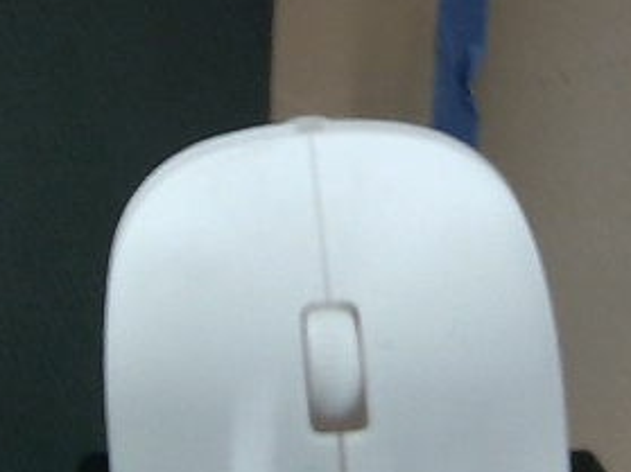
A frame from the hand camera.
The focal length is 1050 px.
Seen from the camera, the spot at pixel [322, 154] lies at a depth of 5.2 inches.
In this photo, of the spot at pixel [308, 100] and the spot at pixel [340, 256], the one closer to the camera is the spot at pixel [340, 256].
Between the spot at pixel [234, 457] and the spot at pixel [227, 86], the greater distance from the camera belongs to the spot at pixel [227, 86].
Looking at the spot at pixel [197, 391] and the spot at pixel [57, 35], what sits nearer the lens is the spot at pixel [197, 391].
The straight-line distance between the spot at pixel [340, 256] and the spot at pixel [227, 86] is 3.3 inches.
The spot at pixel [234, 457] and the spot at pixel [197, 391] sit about 0.4 inches from each other.
